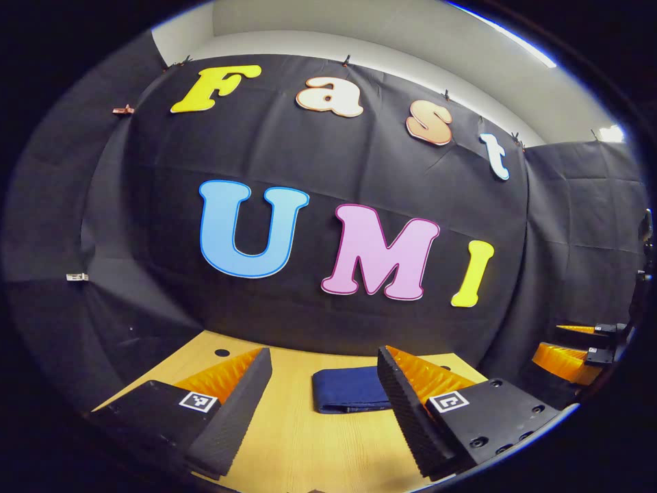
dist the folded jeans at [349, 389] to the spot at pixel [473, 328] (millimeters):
653
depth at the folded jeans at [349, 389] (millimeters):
534
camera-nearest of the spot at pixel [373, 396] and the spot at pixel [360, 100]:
spot at pixel [373, 396]
